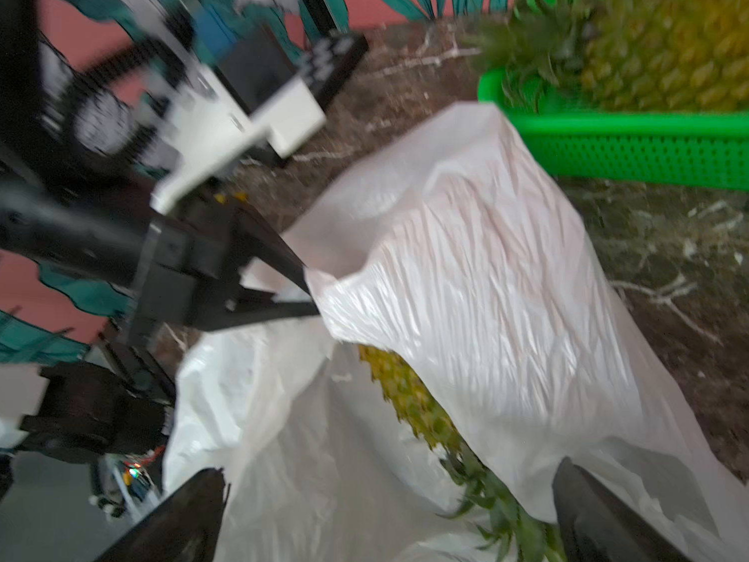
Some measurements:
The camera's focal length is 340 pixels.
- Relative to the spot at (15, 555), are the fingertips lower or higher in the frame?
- In the frame, the fingertips appear higher than the spot at (15, 555).
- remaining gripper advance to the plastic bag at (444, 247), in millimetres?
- 115 millimetres ahead.
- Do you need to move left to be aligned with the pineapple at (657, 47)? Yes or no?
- No
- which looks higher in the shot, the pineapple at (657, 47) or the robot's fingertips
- In the shot, the pineapple at (657, 47) appears higher than the robot's fingertips.
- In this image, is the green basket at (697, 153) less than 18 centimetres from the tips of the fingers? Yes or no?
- No
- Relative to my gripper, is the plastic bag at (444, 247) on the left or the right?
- The plastic bag at (444, 247)? right.
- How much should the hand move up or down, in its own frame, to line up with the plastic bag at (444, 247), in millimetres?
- It's 25 millimetres up in the gripper's frame.
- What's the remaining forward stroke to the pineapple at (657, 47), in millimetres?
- 220 millimetres or so.
